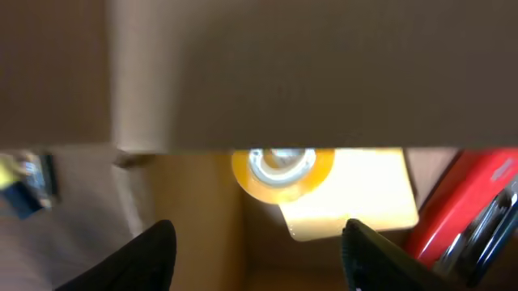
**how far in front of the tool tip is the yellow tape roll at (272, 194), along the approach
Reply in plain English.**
The yellow tape roll at (272, 194) lies ahead of the gripper tips, along the gripper axis, by 5.5 centimeters.

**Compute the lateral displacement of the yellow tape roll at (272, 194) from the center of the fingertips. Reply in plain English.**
The horizontal offset in the image from the tool tip to the yellow tape roll at (272, 194) is 0.9 centimeters right.

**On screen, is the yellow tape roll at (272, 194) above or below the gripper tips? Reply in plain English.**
In the 2D image, the yellow tape roll at (272, 194) is above the gripper tips.

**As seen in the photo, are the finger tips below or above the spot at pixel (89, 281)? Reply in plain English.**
In the photo, the finger tips are above the spot at pixel (89, 281).

